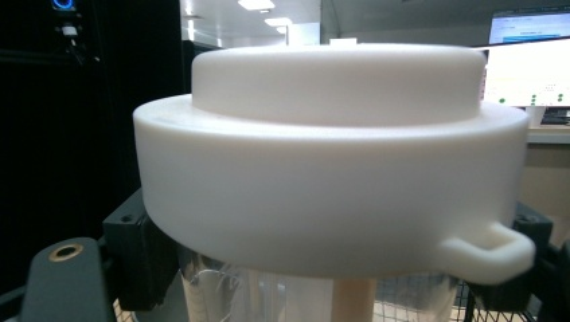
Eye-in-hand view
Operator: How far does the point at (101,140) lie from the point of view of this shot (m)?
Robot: approximately 1.318 m
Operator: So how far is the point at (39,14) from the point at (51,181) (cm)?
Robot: approximately 62.7 cm
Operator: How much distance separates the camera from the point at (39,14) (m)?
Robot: approximately 1.071 m
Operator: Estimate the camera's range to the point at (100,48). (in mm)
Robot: approximately 1152 mm
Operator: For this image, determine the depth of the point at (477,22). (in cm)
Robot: approximately 360.8 cm
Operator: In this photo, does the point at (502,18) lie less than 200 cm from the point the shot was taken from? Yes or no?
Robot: no
